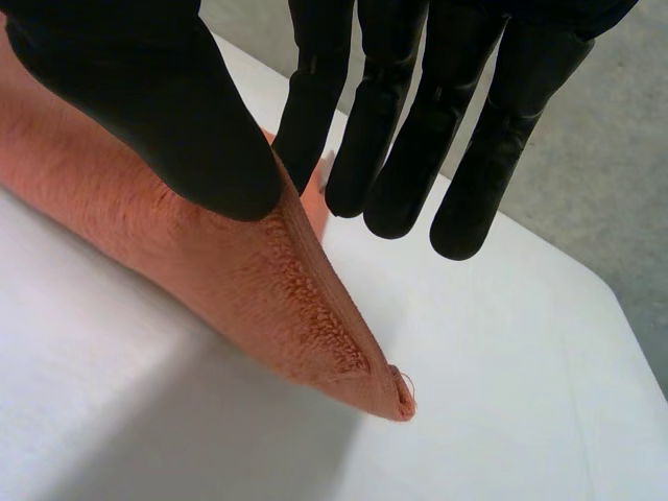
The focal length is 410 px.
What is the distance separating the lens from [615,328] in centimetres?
49.1

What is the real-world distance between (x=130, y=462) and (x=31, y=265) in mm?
102

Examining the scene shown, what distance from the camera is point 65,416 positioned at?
0.154m

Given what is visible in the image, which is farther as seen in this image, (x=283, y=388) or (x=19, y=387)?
(x=283, y=388)

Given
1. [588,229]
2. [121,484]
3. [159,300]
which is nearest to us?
[121,484]

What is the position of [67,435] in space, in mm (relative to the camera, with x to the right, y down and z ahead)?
(-97, 70, 150)

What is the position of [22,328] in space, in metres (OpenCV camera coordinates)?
(-0.127, 0.033, 0.168)

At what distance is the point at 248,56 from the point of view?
2.308 ft

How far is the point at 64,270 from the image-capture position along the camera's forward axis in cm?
19.3

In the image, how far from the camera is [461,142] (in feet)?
2.104

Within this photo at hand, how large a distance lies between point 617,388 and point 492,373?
0.167 m

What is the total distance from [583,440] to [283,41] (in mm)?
675

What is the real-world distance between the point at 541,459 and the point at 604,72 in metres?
0.522

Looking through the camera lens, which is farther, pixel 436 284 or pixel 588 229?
pixel 588 229

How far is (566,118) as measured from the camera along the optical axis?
22.92 inches

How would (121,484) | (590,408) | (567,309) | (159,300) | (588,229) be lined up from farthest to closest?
(588,229) > (567,309) > (590,408) > (159,300) > (121,484)

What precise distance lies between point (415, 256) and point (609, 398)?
20.6 cm

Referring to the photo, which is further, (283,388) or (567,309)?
(567,309)

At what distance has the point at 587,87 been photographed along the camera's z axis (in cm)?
55.9

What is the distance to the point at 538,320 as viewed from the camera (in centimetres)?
40.2

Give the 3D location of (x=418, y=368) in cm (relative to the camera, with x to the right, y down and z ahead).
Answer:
(5.8, 8.0, 27.0)

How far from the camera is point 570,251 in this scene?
2.129 ft

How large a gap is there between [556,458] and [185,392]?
242mm
